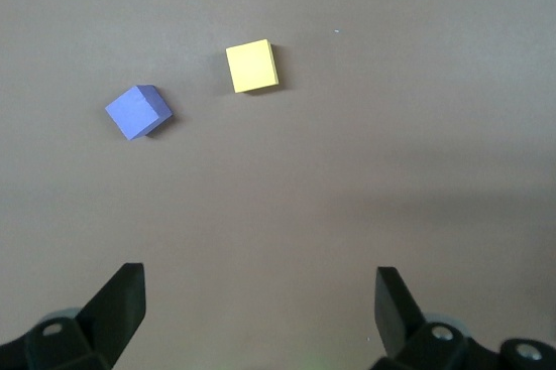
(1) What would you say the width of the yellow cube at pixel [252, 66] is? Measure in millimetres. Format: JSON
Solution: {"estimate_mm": 63}
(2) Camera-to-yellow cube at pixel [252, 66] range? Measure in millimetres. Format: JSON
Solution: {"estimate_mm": 549}
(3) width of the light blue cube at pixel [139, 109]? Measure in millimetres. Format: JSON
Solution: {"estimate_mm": 76}
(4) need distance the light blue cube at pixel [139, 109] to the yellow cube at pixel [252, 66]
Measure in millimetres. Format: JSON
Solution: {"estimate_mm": 177}
